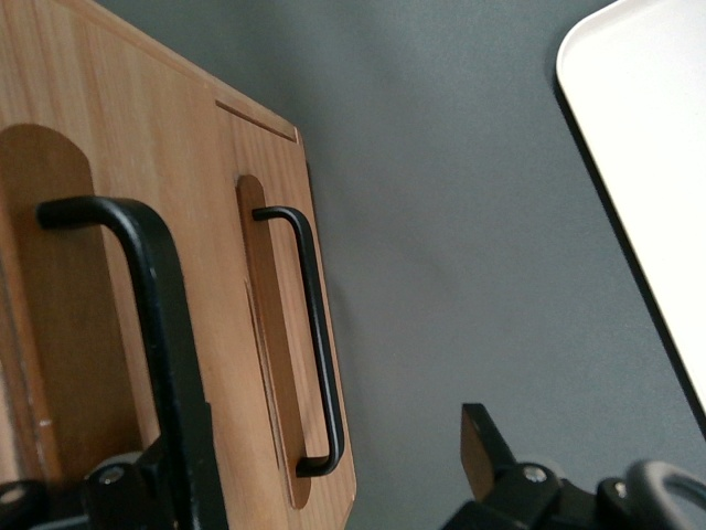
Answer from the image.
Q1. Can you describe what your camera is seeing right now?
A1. I see a light wooden cabinet-like object with two curved black handles on the left, a white panel with rounded corners at the upper right, and dark gripper parts along the bottom, against a plain grey surface.

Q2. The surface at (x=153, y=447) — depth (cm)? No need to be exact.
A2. 11

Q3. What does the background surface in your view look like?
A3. A plain, smooth grey surface

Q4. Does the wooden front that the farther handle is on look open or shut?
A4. It looks shut

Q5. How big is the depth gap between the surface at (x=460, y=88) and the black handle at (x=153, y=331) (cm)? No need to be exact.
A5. 24

